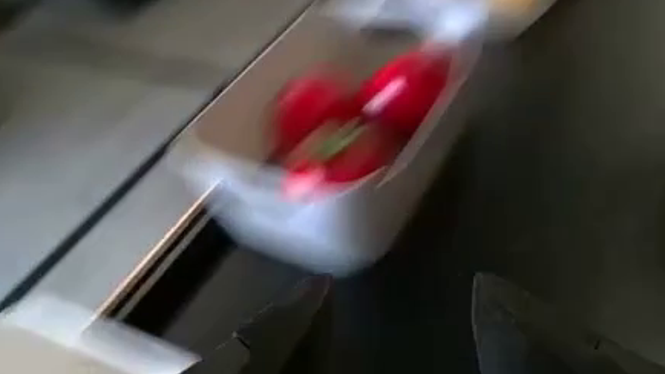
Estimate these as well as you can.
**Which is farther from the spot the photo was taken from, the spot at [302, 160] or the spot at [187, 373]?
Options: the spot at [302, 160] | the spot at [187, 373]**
the spot at [302, 160]

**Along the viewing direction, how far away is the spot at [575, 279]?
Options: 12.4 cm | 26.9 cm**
26.9 cm

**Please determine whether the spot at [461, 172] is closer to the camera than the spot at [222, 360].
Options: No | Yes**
No

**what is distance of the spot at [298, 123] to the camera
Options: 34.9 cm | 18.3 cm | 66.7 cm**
34.9 cm

